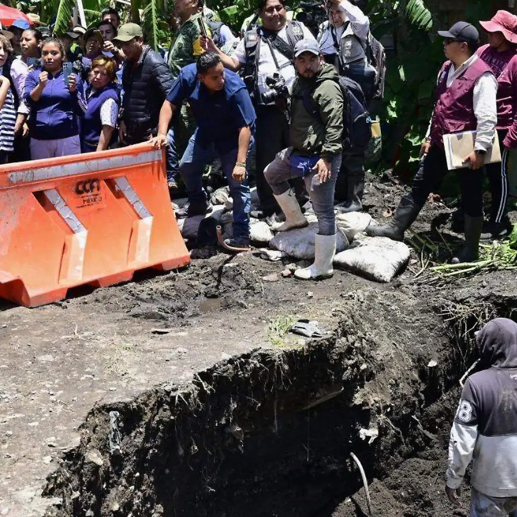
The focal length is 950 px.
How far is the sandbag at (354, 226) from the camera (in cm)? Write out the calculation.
Endpoints: (335, 220), (373, 220)
True size ≈ 35.8 cm
Apparent size = 373 − 335 = 38 px
Depth = focal length × true size / apparent size = 950 × 35.8 / 38 = 895.0 cm
